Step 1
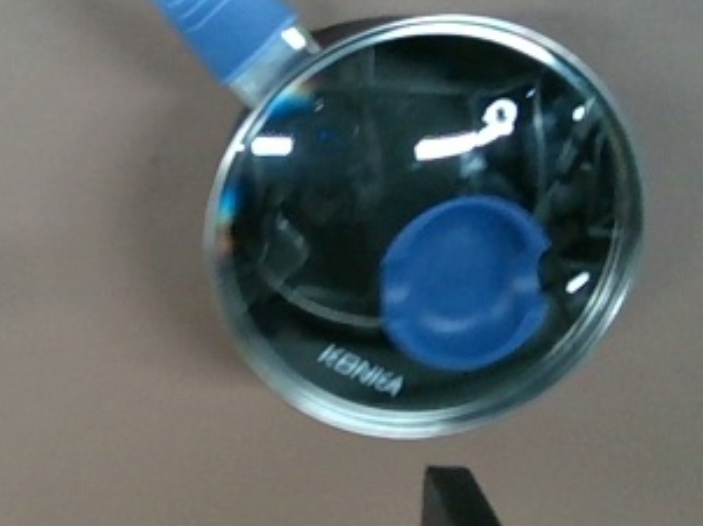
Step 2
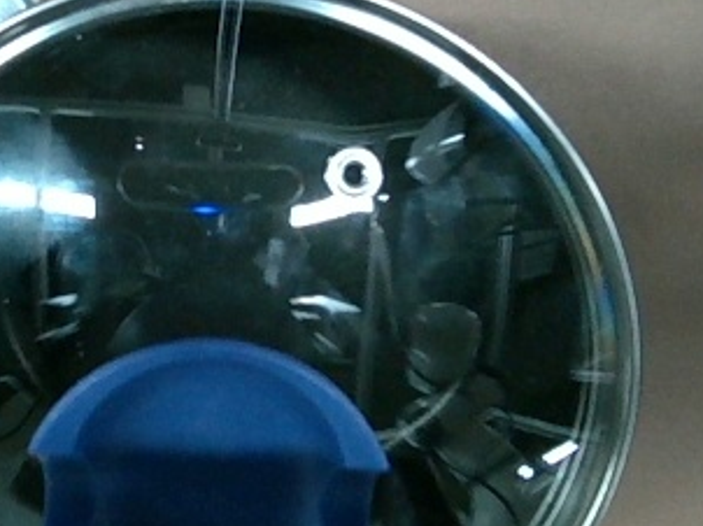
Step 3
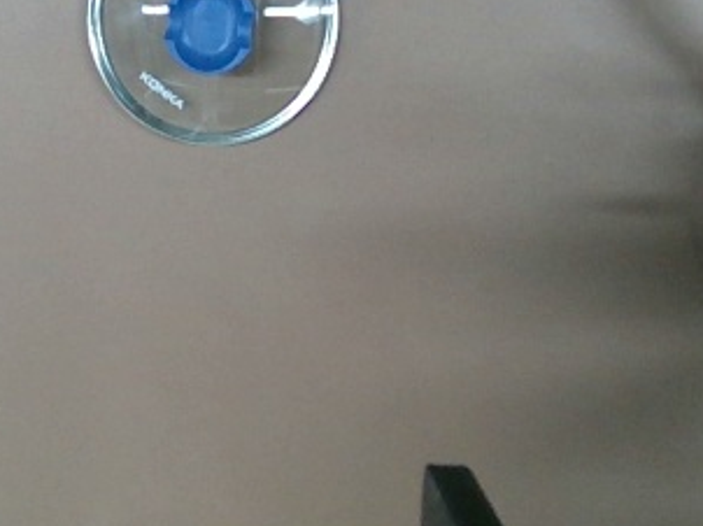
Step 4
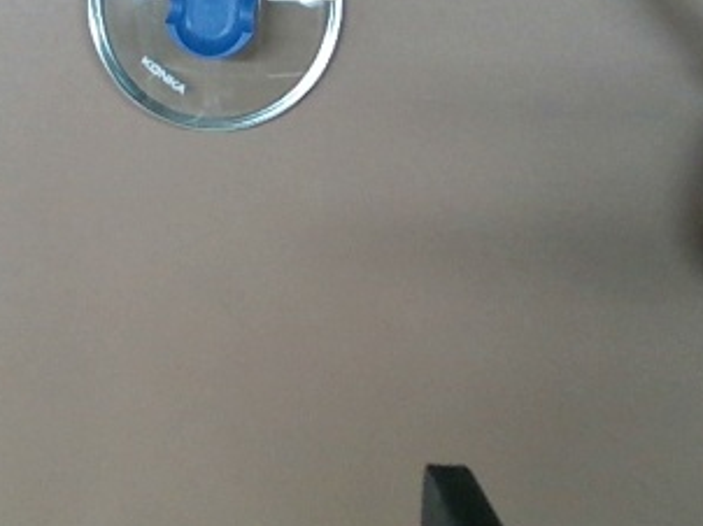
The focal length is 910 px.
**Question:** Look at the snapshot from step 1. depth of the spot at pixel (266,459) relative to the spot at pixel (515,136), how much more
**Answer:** 13.8 cm

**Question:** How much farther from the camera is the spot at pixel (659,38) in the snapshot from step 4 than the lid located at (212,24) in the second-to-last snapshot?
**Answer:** 9.4 cm

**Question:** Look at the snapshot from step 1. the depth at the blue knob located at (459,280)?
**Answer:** 31.4 cm

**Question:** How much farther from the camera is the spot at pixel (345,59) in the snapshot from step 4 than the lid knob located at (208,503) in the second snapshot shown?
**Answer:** 47.6 cm

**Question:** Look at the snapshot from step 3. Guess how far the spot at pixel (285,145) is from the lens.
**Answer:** 63.6 cm

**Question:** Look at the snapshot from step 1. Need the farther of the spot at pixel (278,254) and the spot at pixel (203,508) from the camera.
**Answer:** the spot at pixel (203,508)

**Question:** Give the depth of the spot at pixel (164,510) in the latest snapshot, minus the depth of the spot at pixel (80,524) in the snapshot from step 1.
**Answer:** 23.3 cm

